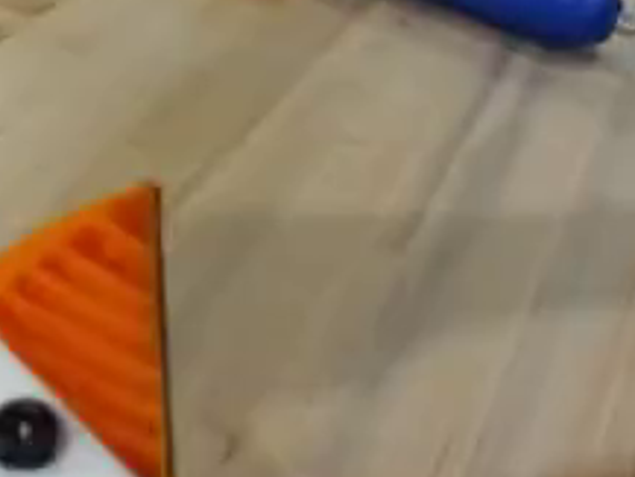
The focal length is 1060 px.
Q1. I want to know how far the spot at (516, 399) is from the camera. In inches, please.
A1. 16.2 in

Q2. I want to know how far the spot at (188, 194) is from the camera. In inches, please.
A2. 18.1 in

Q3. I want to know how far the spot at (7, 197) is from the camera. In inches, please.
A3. 16.9 in

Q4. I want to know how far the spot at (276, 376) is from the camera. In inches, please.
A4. 15.4 in

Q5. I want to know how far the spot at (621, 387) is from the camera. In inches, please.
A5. 17.0 in

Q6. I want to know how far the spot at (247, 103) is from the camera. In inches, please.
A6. 20.6 in

